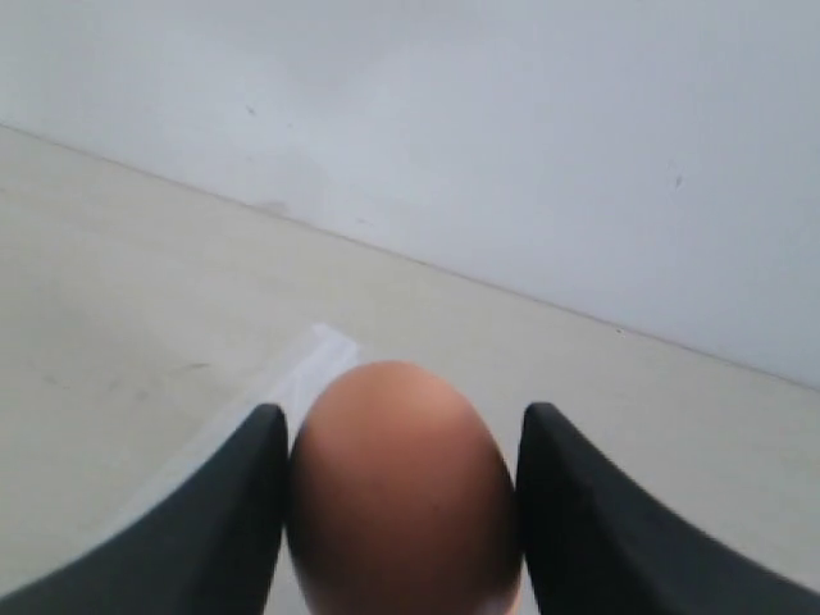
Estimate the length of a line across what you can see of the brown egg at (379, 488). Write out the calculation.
Actual size ≈ 3.7 cm
Edge pixels: (292, 488), (511, 488)
Apparent size = 511 - 292 = 219 px
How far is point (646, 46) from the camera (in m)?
0.28
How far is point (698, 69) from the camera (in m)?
0.28
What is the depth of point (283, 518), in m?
0.11
